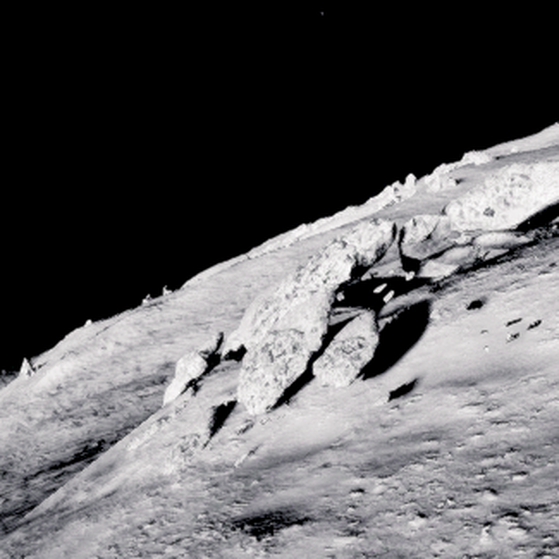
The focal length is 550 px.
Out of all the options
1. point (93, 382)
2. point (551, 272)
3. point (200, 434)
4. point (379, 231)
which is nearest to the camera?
point (551, 272)

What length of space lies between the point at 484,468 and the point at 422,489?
341 mm

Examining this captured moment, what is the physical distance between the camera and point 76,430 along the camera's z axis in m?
39.8

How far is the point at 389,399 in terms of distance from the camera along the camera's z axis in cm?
486

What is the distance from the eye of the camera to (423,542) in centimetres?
265

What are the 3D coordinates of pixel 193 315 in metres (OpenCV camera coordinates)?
(-11.56, 4.87, 70.71)

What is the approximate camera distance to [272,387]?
19.6 feet

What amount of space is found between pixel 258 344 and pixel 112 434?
26.8m

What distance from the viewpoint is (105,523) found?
5131 millimetres

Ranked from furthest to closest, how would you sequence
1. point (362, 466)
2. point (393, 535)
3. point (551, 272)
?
point (551, 272)
point (362, 466)
point (393, 535)

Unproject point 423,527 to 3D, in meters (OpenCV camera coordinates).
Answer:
(0.66, 1.18, 2.79)

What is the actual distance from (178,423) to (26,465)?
31.9 m

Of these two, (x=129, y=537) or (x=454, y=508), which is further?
(x=129, y=537)

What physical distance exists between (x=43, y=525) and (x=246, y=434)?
3393 millimetres

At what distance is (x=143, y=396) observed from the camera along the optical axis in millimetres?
42810

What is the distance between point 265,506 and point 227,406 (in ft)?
10.7

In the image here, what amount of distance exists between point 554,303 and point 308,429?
235 cm

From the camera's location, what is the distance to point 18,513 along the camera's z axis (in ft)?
38.2

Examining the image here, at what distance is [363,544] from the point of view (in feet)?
9.28

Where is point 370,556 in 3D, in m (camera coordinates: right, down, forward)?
(0.40, 1.29, 2.69)

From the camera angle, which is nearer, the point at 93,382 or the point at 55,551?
the point at 55,551

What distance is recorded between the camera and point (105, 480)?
24.5ft
